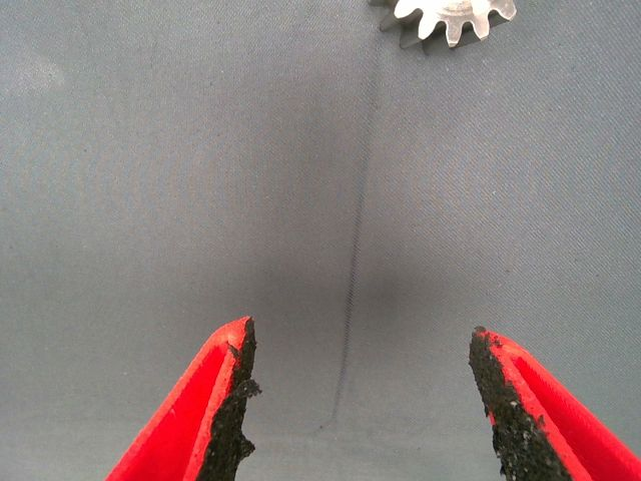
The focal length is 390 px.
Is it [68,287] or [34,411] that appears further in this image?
[34,411]

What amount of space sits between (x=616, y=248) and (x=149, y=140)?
226 millimetres

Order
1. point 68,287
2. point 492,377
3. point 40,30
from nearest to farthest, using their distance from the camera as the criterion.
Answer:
point 492,377
point 40,30
point 68,287

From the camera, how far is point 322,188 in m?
0.176

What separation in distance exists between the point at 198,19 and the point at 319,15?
0.047 m

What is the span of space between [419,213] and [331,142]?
5.2cm

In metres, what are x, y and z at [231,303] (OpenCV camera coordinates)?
(-0.048, 0.029, 0.196)

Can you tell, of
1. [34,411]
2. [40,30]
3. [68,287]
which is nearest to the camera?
[40,30]

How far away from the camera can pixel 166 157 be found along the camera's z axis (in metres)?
0.170

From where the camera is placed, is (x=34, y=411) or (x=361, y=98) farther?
(x=34, y=411)

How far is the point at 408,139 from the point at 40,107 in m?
0.155

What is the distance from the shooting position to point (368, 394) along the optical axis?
0.220 meters

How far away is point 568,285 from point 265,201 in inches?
6.21

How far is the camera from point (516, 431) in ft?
0.242

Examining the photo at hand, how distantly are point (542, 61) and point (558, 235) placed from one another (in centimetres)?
8.0

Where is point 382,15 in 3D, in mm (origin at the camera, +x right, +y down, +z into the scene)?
(21, -90, 151)

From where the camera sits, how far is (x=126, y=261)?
0.187m

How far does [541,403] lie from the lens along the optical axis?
7.2 cm

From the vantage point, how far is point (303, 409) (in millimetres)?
222

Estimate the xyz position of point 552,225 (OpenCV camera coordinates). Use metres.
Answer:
(0.108, -0.009, 0.186)

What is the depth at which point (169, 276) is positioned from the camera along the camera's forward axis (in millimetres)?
190

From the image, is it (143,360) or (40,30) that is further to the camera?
(143,360)

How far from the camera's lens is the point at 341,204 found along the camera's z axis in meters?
0.179
